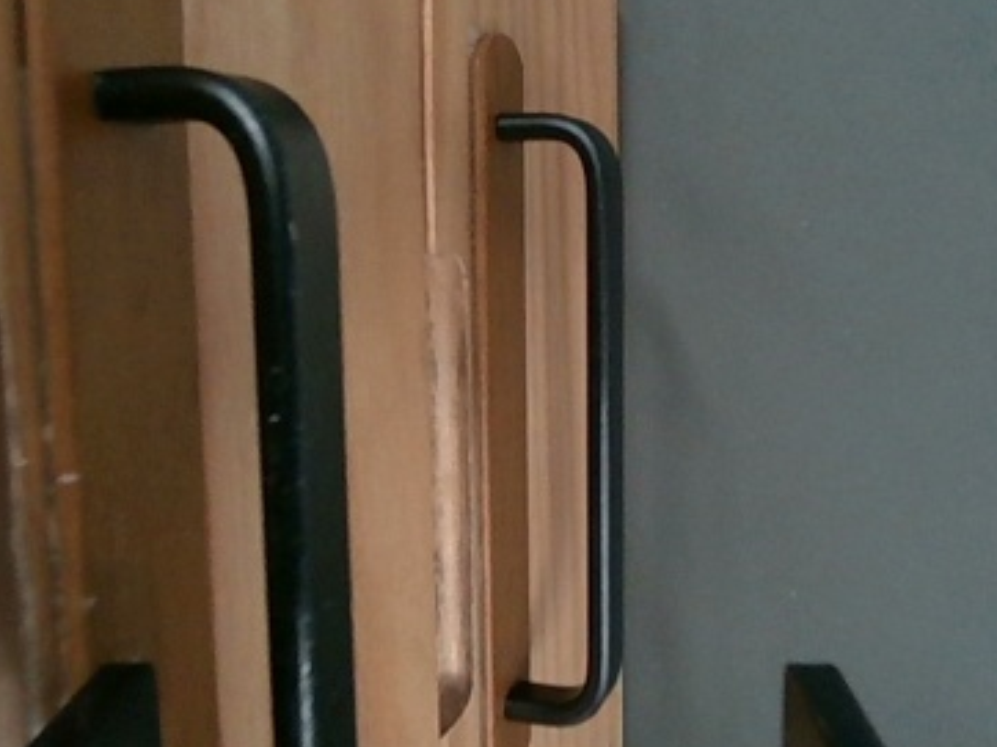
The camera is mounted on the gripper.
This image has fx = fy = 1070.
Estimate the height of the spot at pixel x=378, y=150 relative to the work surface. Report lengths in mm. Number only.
193
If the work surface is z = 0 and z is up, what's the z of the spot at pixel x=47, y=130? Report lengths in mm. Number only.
286
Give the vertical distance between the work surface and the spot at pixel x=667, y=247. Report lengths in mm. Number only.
0
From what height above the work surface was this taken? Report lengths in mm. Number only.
397
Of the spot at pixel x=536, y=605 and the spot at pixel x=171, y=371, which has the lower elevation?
spot at pixel x=536, y=605
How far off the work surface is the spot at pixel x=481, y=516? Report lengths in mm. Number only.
146
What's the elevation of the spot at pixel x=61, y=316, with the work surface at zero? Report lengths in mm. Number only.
287
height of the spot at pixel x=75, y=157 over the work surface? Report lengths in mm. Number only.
283
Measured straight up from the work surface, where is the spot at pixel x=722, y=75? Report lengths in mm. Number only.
0
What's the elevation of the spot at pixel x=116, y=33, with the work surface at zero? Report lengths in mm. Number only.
272
